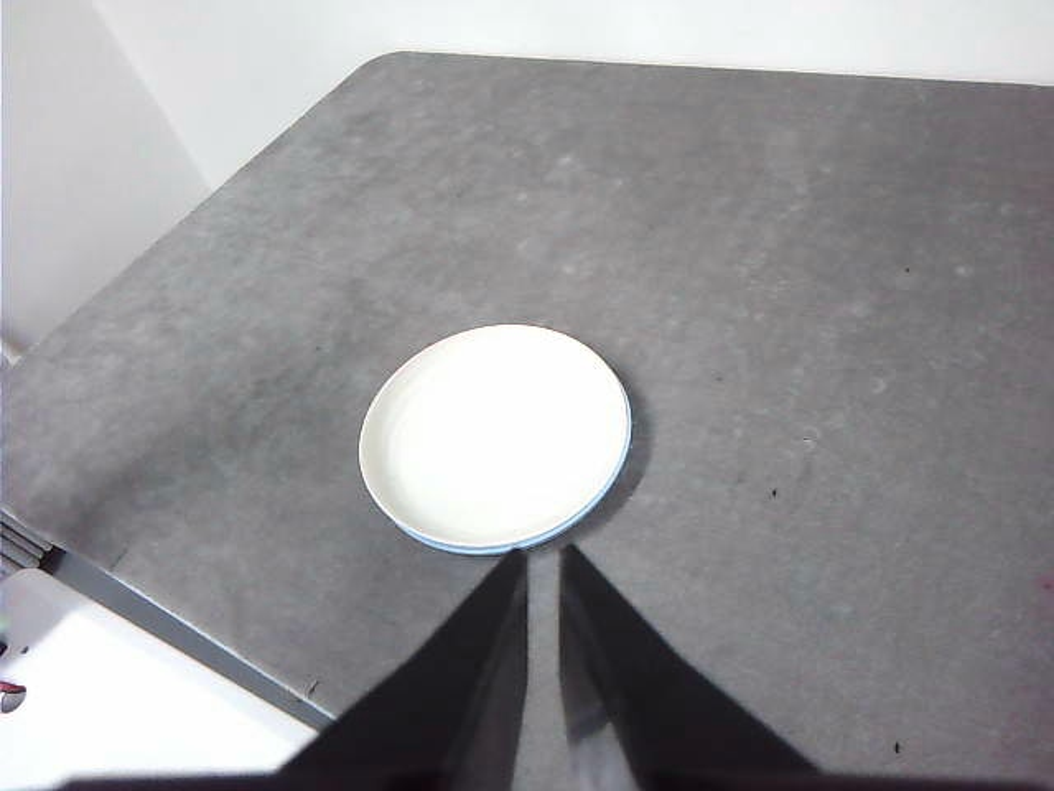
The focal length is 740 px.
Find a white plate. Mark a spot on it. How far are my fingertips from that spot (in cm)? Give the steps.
Where the fingertips would meet: pixel (546, 571), depth ≈ 12.3 cm
White plate: pixel (496, 437), depth ≈ 57.0 cm
Ahead = object depth - fingertip depth = 57.0 - 12.3 = 44.7 cm
Right of the fingertips ≈ -3.5 cm
Down from the fingertips ≈ 0.4 cm
Total distance = √(ahead² + right² + down²) = √(44.7² + (-3.5)² + 0.4²) = 44.8 cm
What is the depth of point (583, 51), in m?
0.931
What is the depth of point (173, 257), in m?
0.852
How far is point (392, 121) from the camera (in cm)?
94.2
